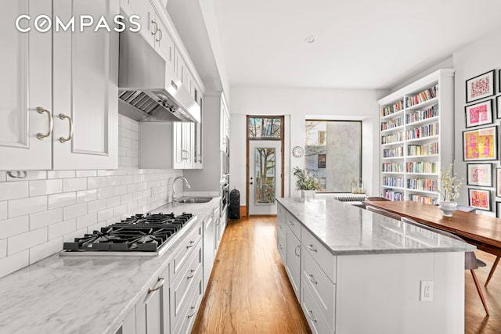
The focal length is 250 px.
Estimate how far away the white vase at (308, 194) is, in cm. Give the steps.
Edge pixels: (300, 193), (315, 194)
Actual span ≈ 23.3 cm
Span in pixels = √((315 - 300)² + (194 - 193)²) = 15 px
Depth = focal length · actual span / span in pixels = 250 · 23.3 / 15 = 388.3 cm
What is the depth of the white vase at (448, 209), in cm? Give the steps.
Edge pixels: (438, 207), (456, 207)
Actual span ≈ 19.3 cm
Span in pixels = 456 - 438 = 18 px
Depth = focal length · actual span / span in pixels = 250 · 19.3 / 18 = 268.1 cm
